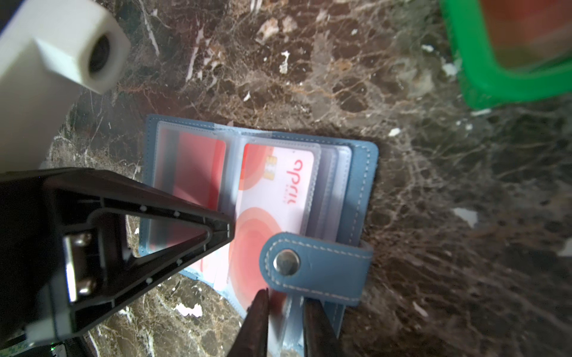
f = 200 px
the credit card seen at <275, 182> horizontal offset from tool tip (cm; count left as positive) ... 0.5
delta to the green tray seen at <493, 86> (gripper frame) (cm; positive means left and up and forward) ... [-4.8, 8.6, -1.1]
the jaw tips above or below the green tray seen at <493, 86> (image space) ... below
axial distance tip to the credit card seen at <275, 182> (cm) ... 3.8
